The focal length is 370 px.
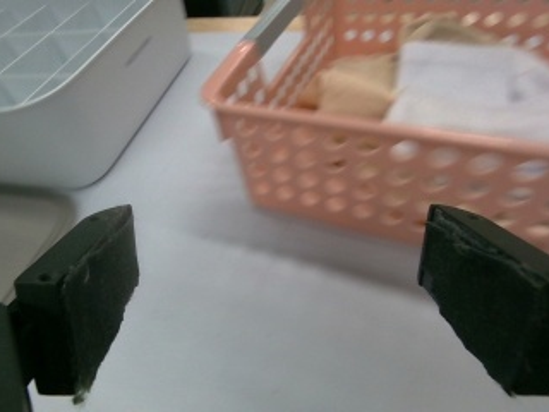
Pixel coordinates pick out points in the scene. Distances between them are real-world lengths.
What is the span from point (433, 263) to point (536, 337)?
2.7 cm

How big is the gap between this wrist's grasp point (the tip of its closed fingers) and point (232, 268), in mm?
108

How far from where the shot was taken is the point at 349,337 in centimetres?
18.1

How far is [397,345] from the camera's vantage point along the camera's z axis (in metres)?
0.176

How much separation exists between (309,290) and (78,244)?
0.143 m

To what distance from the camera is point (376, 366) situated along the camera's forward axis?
17.1cm

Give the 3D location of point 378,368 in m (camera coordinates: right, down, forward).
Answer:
(0.046, 0.073, 0.170)

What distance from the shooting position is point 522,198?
0.512 ft

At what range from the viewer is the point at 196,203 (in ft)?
0.822

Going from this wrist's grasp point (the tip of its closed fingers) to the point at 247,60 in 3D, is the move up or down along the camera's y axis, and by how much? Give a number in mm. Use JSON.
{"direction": "up", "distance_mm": 90}

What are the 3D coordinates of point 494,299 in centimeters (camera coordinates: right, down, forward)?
(4.2, 1.8, 7.4)

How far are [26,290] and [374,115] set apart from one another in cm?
20.6

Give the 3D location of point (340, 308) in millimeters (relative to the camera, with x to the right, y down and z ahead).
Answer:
(33, 51, 191)

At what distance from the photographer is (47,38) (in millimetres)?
344

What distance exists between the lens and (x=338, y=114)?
0.229 metres

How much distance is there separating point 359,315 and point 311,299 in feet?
0.081

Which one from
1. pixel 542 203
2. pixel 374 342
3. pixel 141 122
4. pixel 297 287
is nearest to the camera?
pixel 542 203

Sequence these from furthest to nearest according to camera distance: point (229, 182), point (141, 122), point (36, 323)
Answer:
1. point (141, 122)
2. point (229, 182)
3. point (36, 323)

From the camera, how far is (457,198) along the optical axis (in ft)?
0.555

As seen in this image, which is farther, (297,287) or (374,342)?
(297,287)

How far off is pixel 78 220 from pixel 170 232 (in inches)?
2.88

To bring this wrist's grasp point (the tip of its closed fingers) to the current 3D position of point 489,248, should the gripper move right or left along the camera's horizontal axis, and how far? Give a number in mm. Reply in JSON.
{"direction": "right", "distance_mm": 42}

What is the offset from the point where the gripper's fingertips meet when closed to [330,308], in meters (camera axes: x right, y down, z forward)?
(0.027, 0.045, 0.079)

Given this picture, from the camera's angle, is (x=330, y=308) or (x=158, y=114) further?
(x=158, y=114)

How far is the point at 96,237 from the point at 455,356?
0.162 metres

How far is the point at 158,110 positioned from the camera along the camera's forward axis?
33.2 cm

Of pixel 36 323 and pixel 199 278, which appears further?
pixel 199 278
